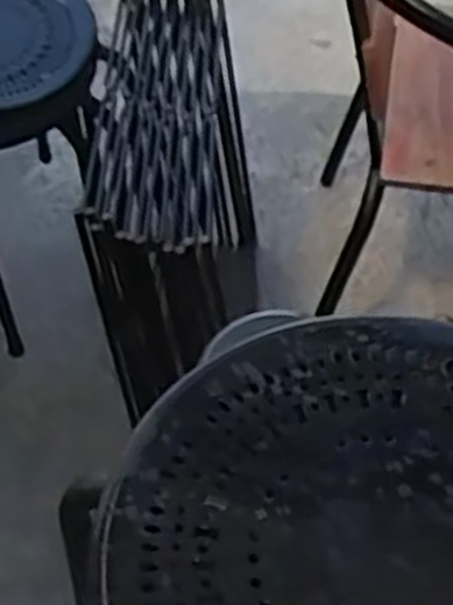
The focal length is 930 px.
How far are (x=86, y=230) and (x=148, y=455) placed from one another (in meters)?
0.537

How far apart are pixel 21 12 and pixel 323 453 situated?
85.4 centimetres

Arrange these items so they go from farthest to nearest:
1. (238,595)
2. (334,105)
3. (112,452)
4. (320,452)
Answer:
(334,105)
(112,452)
(320,452)
(238,595)

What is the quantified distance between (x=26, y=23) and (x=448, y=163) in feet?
1.773

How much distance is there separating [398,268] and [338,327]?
3.548ft

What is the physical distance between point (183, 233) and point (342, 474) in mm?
498

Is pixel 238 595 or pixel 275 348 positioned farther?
pixel 275 348

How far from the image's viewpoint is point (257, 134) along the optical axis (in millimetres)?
1760

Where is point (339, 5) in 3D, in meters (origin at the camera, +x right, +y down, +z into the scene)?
(0.264, -0.701, 2.248)

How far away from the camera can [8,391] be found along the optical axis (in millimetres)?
1401

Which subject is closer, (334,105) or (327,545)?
(327,545)

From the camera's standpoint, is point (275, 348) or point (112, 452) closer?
point (275, 348)

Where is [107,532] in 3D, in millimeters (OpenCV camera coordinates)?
(-58, 112, 442)

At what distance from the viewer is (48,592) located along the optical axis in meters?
1.228

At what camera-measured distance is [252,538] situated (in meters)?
0.446

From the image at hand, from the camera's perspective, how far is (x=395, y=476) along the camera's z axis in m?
0.465

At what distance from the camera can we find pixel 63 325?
1464 millimetres

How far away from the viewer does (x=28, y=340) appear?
1.429 metres

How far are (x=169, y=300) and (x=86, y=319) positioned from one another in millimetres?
136

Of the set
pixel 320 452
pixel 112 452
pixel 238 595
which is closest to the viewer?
pixel 238 595

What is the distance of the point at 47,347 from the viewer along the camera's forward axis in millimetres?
1442

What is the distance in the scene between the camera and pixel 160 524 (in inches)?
17.61

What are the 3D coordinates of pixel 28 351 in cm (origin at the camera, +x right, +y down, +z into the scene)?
(-30.8, 7.8, 142.3)
